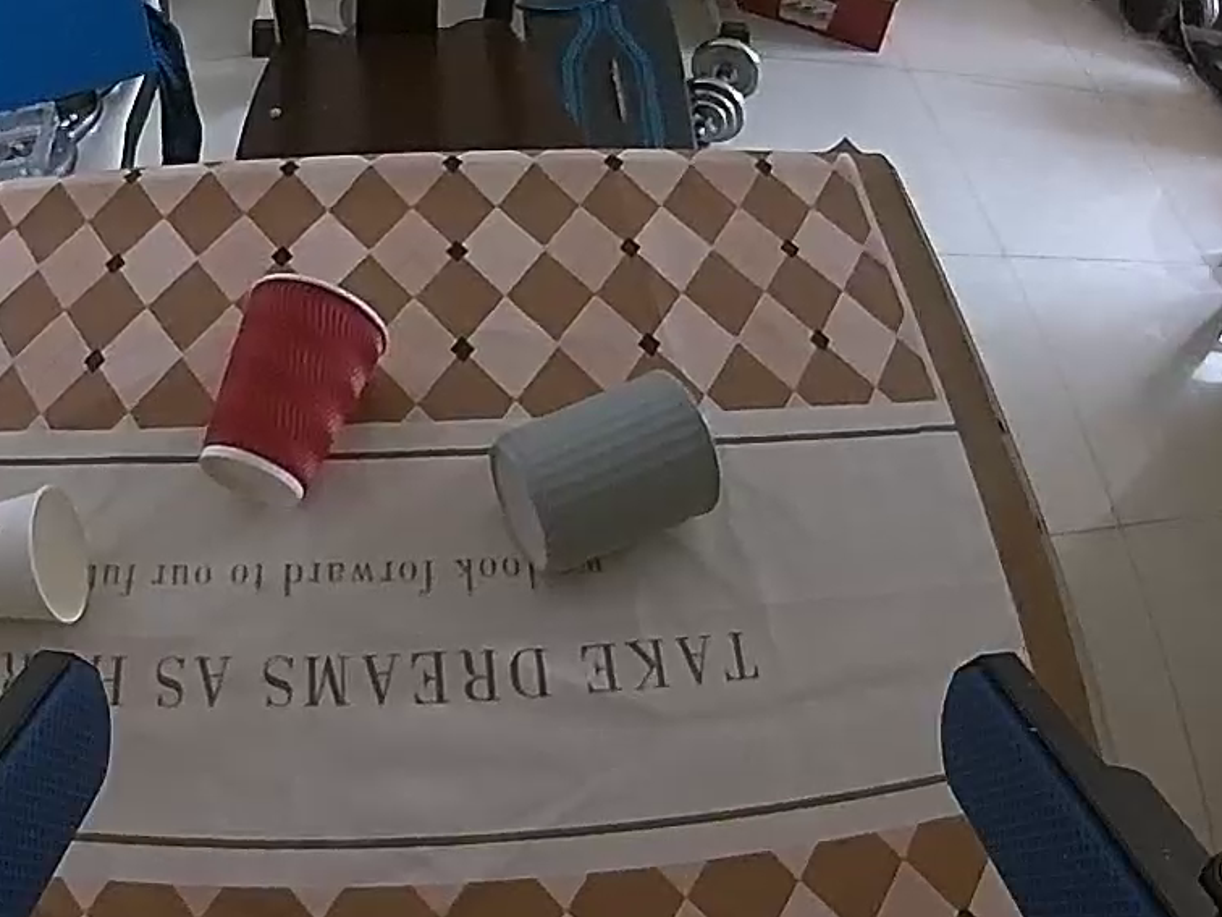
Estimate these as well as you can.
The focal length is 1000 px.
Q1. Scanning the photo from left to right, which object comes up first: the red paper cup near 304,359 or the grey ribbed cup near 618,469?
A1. The red paper cup

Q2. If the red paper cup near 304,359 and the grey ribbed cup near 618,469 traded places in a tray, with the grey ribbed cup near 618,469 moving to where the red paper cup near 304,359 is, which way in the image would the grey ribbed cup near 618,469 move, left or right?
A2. Left

